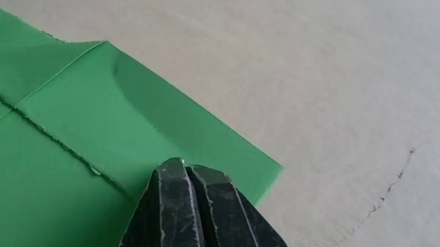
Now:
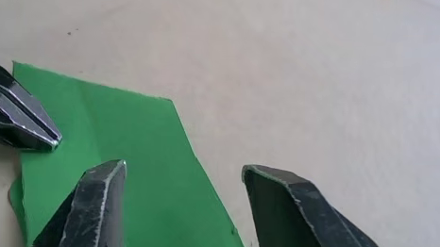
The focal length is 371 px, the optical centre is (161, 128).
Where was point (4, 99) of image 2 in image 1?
moved
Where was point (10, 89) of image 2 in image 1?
moved
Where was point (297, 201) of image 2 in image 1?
on the gripper
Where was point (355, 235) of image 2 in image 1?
on the gripper
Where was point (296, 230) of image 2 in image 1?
on the gripper
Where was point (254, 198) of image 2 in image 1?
on the gripper
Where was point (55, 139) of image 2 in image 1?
moved
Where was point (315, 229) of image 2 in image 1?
on the gripper
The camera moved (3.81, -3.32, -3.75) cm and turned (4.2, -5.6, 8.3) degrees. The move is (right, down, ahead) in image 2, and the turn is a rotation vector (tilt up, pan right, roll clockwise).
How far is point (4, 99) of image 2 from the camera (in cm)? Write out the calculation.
In image 1: it moved, so can't triangulate
Estimated depth ≈ 16.0 cm
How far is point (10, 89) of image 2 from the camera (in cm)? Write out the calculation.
In image 1: it moved, so can't triangulate
Estimated depth ≈ 16.5 cm
